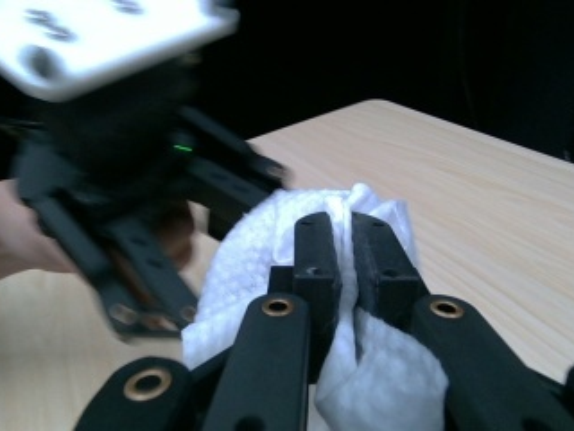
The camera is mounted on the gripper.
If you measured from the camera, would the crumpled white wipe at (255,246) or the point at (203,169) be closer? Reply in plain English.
The crumpled white wipe at (255,246), by the look of it.
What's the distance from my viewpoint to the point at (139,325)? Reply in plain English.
5.1 inches or so.
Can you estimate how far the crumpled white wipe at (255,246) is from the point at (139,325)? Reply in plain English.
2.1 inches or so.
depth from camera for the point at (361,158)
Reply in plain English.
Looks like 19.0 inches.
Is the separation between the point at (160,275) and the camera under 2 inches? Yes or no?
no
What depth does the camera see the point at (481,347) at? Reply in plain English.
Its depth is about 2.3 inches.
